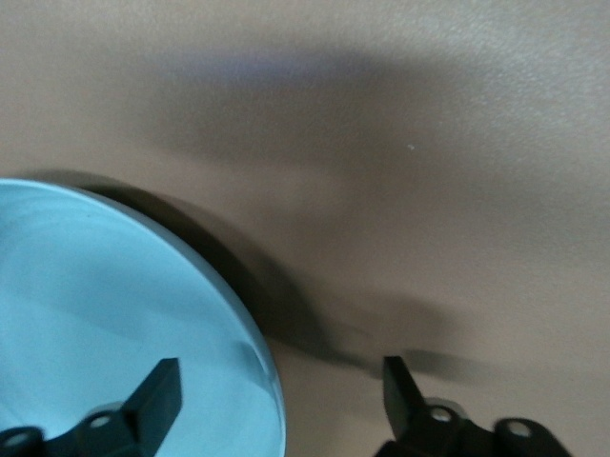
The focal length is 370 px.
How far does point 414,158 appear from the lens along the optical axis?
12.4 centimetres

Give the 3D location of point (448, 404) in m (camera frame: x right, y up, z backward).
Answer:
(0.042, -0.052, -0.110)

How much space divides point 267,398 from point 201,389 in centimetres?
3.6

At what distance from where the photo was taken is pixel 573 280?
12.6 centimetres

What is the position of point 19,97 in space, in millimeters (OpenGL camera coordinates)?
(-118, 54, -150)

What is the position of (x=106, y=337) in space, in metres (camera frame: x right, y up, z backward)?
(-0.102, -0.054, -0.185)

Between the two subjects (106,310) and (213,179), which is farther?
(106,310)

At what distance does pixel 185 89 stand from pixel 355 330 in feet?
0.378

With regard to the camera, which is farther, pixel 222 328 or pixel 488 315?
pixel 222 328

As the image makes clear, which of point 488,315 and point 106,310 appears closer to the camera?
point 488,315

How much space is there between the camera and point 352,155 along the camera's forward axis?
0.423ft

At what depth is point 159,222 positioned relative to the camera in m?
0.156

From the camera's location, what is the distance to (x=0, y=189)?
15.0cm

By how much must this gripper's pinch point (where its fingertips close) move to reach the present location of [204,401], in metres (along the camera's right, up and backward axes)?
(-0.041, -0.027, -0.021)

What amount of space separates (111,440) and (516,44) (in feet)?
0.516

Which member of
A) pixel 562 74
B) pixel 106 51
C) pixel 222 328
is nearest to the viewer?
pixel 562 74

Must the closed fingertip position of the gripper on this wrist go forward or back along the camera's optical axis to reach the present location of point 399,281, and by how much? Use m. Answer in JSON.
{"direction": "back", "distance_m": 0.023}

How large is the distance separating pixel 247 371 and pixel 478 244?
115mm

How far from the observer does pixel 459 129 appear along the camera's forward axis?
11.8 cm

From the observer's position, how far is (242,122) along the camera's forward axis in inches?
5.24

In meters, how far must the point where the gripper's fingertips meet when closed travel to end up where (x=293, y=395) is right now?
0.022

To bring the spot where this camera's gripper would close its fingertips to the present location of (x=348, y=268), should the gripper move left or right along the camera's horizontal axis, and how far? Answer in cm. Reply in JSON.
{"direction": "right", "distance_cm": 2.7}

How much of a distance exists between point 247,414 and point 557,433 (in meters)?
0.135

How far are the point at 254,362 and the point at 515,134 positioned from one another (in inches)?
5.43

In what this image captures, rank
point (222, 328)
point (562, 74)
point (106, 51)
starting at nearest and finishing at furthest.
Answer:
point (562, 74) → point (106, 51) → point (222, 328)

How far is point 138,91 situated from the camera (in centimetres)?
13.8

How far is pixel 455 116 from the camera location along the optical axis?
0.117 metres
